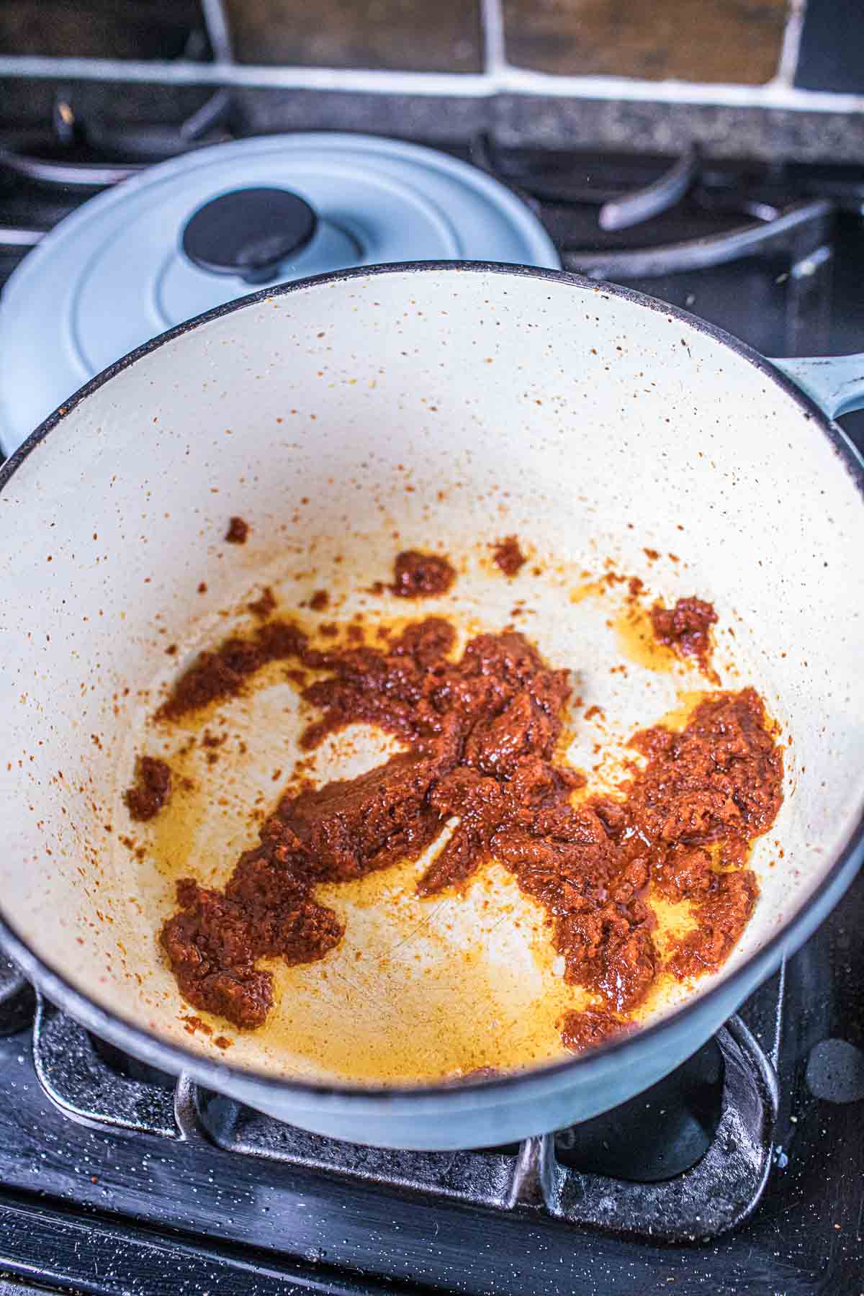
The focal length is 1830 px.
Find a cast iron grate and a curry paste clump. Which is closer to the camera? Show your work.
Cast iron grate: at (463, 1174), depth ≈ 56.8 cm
Curry paste clump: at (492, 809), depth ≈ 63.4 cm
Comparison: 56.8 < 63.4
Closer: cast iron grate
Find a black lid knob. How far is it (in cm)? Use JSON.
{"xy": [249, 232], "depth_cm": 65.3}
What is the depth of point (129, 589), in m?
0.666
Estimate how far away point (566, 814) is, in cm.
63.0
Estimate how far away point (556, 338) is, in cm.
63.4
